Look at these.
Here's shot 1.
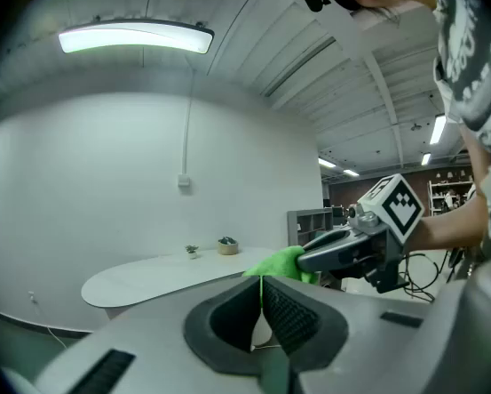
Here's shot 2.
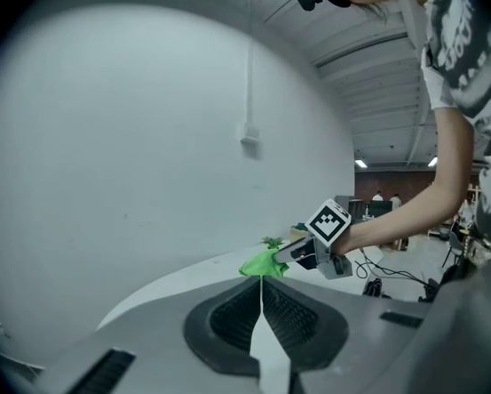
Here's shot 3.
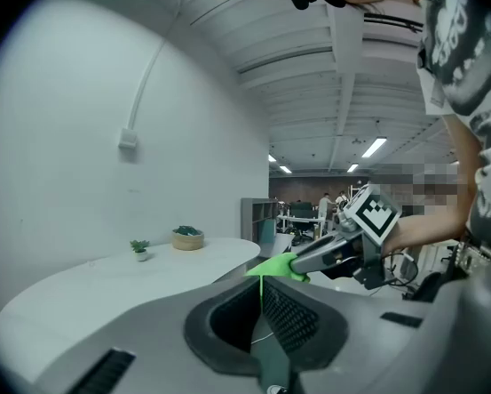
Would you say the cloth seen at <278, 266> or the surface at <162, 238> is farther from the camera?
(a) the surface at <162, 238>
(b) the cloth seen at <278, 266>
a
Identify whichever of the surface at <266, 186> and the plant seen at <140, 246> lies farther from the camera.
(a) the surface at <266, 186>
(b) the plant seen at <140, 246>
a
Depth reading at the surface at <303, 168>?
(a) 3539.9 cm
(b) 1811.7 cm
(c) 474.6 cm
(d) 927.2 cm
c
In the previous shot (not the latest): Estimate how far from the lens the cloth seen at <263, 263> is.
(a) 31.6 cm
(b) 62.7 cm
a
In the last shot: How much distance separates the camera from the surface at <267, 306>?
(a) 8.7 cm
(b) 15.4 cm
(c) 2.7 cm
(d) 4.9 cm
a
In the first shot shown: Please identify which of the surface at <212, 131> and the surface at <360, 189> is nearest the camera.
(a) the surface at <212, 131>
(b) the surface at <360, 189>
a
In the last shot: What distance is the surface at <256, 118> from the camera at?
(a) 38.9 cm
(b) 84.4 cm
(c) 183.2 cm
c
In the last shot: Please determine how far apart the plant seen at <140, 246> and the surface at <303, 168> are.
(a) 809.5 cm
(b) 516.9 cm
b
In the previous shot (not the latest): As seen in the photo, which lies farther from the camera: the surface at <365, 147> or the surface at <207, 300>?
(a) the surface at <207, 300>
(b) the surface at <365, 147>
b
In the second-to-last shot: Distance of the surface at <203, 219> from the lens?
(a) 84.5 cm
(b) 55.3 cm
b
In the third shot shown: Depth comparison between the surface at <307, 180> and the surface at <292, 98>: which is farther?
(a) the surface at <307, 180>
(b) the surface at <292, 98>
a
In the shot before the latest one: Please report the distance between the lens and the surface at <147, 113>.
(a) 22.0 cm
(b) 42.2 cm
b
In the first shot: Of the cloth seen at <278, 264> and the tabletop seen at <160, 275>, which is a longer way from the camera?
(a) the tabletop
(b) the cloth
a
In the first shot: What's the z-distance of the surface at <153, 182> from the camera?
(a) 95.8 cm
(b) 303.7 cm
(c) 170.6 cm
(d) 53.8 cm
a
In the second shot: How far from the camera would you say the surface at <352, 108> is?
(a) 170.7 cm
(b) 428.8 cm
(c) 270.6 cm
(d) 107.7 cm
a
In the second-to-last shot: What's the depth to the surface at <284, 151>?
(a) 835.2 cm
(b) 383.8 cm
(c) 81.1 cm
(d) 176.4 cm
c
